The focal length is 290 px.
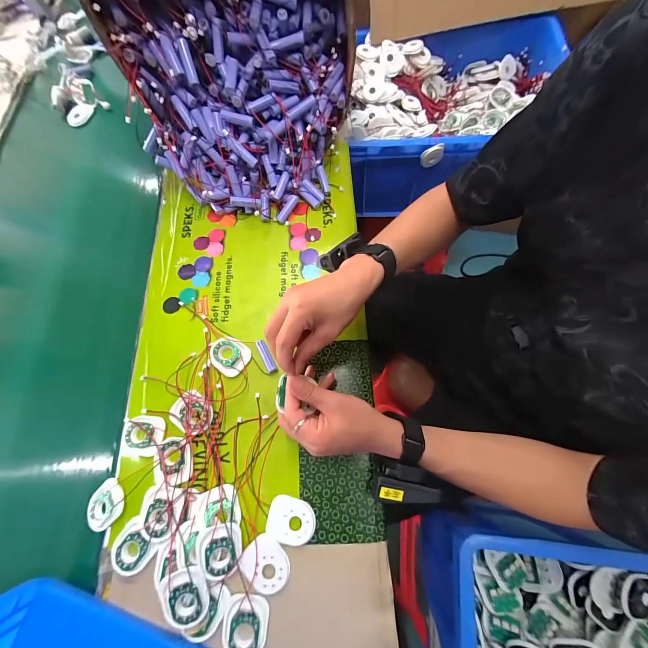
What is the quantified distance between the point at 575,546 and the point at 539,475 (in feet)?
0.447

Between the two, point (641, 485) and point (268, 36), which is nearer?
point (641, 485)

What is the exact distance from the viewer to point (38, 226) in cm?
80.5

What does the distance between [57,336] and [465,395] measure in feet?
3.575

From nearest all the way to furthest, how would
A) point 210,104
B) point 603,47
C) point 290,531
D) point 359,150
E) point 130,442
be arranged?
1. point 603,47
2. point 290,531
3. point 130,442
4. point 210,104
5. point 359,150

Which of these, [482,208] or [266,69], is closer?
[482,208]

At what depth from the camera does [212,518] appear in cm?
33.9

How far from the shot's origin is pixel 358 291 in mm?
322

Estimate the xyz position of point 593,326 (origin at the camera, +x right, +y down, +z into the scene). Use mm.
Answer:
(286, 3, 304)

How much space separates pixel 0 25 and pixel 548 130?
4.802 ft

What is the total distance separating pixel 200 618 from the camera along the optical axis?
0.318 meters

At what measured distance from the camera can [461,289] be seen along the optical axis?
499 millimetres

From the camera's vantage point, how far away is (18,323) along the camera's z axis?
2.555 ft

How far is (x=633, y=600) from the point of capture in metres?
0.359

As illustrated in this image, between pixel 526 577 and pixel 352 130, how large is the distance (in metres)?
0.866

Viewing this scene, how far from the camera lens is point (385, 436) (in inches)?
12.66

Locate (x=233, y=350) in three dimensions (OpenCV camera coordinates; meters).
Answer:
(-0.132, 0.039, 0.417)

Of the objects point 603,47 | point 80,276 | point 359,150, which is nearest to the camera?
point 603,47

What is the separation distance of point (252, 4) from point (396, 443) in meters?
0.602

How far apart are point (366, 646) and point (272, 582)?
0.396 ft

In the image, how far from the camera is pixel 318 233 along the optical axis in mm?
484

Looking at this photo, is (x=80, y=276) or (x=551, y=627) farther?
(x=80, y=276)

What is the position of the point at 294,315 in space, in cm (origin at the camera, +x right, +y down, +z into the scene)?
(-3.0, -0.8, 29.9)
